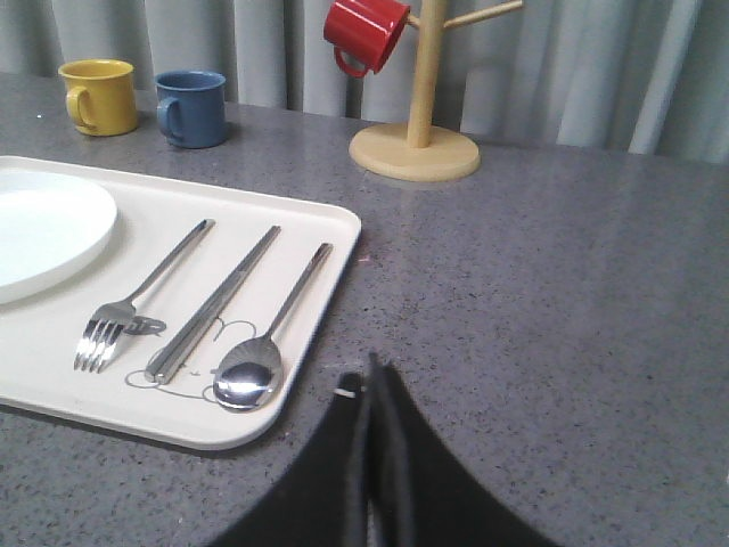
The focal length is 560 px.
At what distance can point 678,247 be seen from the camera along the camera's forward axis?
1.627ft

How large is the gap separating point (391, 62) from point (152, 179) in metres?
0.343

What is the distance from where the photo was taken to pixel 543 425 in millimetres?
318

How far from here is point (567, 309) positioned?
1.350ft

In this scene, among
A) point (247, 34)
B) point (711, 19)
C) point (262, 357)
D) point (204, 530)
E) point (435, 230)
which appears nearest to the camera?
point (204, 530)

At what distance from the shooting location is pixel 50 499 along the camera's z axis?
26.6 cm

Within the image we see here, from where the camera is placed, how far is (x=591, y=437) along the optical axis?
0.314 metres

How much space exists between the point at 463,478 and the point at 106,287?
1.247 feet

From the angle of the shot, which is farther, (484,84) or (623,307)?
(484,84)

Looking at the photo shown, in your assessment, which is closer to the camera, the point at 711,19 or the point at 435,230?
the point at 435,230

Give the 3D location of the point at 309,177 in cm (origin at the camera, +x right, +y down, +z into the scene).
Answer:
(-5.3, -8.6, 57.7)

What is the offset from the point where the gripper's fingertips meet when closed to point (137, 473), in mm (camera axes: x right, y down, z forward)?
(-113, 73, 163)

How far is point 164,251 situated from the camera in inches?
17.43

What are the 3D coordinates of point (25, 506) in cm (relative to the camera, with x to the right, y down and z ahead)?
(-15.6, 11.4, 26.2)

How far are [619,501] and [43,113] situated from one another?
71.2 centimetres

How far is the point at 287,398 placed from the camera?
12.85 inches

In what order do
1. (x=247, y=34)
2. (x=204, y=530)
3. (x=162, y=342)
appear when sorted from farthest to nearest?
(x=247, y=34), (x=162, y=342), (x=204, y=530)

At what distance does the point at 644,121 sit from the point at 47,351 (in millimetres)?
663

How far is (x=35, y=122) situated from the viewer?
65.5 centimetres

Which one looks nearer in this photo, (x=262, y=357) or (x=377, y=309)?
(x=262, y=357)

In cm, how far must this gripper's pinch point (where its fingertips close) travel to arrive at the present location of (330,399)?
21.5

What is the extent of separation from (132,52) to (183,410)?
0.637 meters

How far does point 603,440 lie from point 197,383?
0.232 m

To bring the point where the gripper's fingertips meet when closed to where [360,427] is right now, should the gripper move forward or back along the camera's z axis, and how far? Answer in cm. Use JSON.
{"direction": "back", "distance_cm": 2.7}

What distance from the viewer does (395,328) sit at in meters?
0.383

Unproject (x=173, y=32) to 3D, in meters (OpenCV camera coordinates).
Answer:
(-0.246, -0.299, 0.743)

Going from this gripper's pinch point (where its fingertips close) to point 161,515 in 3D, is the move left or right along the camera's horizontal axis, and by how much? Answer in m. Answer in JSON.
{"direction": "left", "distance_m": 0.095}
